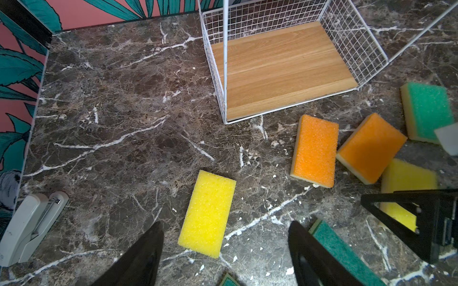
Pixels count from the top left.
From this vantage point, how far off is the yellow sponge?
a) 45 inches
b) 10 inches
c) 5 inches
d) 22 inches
b
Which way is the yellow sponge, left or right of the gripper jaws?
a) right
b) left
b
